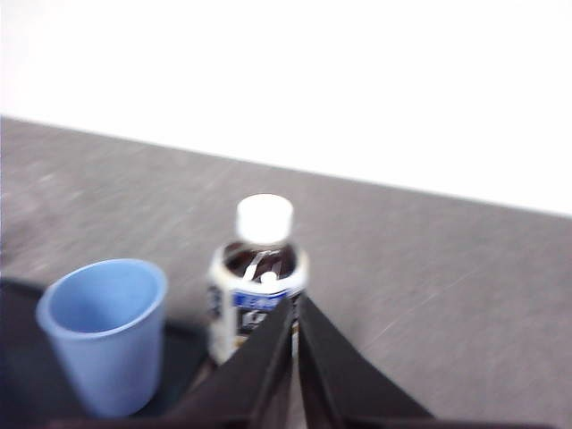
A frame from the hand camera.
Need the farther of the spot at (324, 337) and the dark bottle @ (256, 278) from the camera.
Options: the dark bottle @ (256, 278) | the spot at (324, 337)
the dark bottle @ (256, 278)
Between the spot at (147, 104) and the spot at (354, 227), which is nearer the lens?
Options: the spot at (354, 227) | the spot at (147, 104)
the spot at (354, 227)
Tell me if the spot at (416, 37) is beyond 100 cm from the camera.
Options: Yes | No
No
